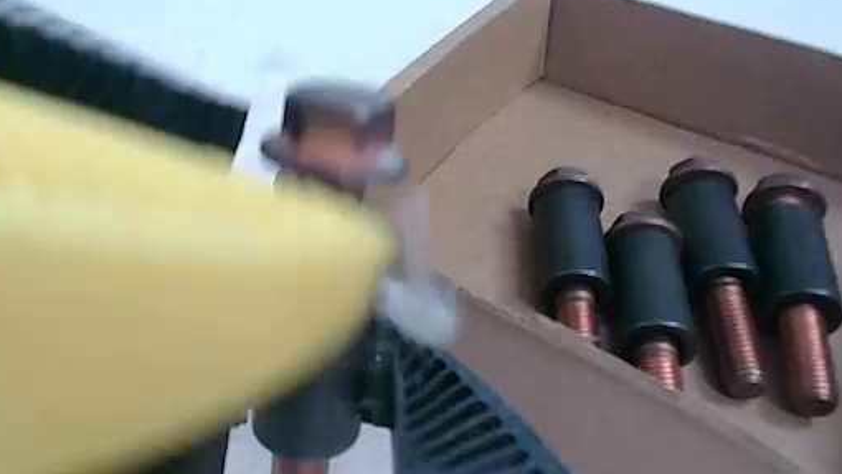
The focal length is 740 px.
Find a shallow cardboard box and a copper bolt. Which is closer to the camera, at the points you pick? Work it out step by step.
Shallow cardboard box: pixel (567, 75), depth ≈ 28.9 cm
Copper bolt: pixel (728, 311), depth ≈ 19.8 cm
Compare the depths: 19.8 < 28.9
Closer to the camera: copper bolt
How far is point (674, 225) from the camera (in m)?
0.222
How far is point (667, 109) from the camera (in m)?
0.270
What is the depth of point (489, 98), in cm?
26.8
